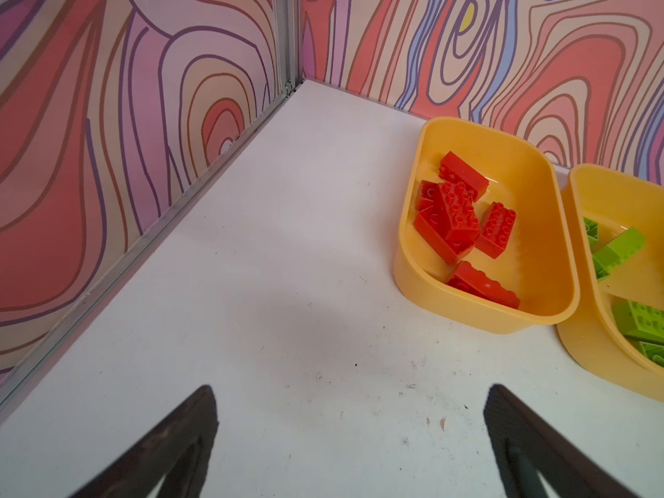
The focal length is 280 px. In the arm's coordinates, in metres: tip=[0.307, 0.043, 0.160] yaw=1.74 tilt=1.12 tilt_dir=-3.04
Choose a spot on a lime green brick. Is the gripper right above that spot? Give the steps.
Lime green brick: pixel (643, 322)
Going straight down, the gripper lands at: (319, 443)
Offset right in the picture ≈ 0.314 m
Offset up in the picture ≈ 0.091 m
Picture right, in the arm's axes = (cos(yaw), sin(yaw)) = (cos(1.74), sin(1.74)) = (-0.168, 0.986)
Picture up, in the arm's axes = (-sin(yaw), cos(yaw)) = (-0.986, -0.168)
Move = offset right × picture right + offset up × picture up = 0.314 × (-0.168, 0.986) + 0.091 × (-0.986, -0.168) = (-0.142, 0.294) m
Goal = tip + move = (0.307, 0.043) + (-0.142, 0.294) = (0.165, 0.337) m
Distance to move = √((-0.142)² + 0.294²) = 0.326 m
Lined up (within 0.02 m)? 0.326 ≥ 0.02, so no
